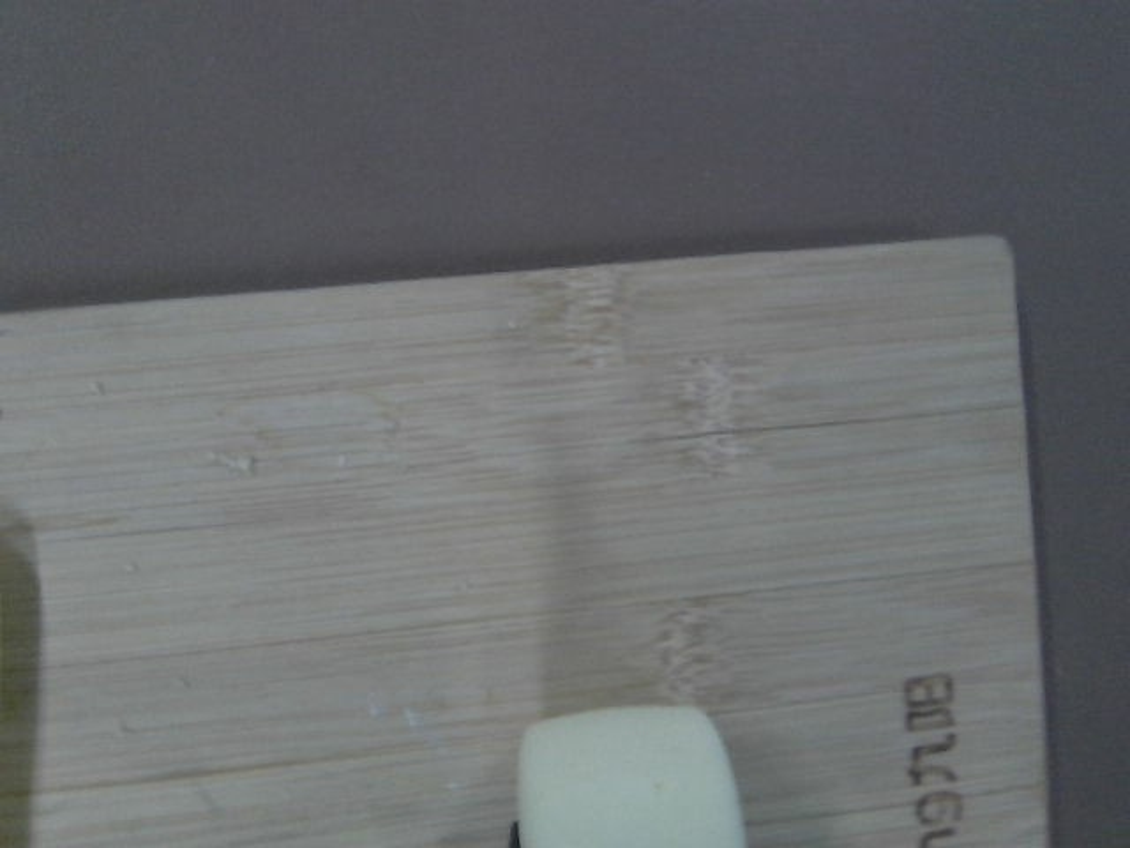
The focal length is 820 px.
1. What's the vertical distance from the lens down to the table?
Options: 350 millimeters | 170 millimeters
170 millimeters
